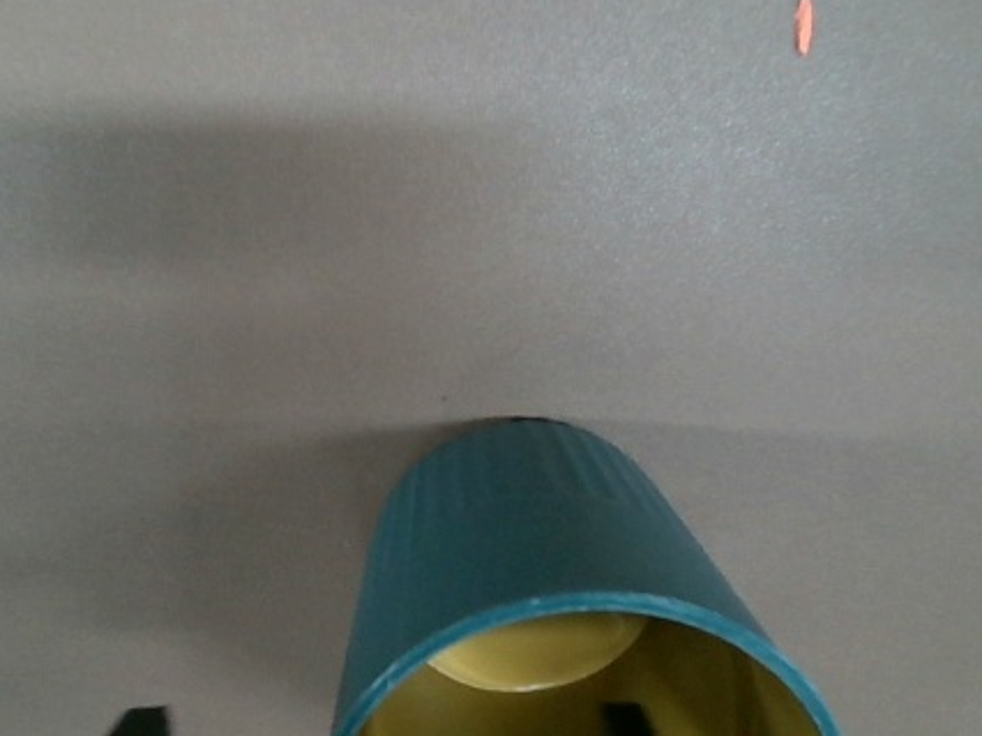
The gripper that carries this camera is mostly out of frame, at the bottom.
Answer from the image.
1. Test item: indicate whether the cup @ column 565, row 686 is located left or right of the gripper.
right
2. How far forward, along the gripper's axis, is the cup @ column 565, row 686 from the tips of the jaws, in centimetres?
5.9
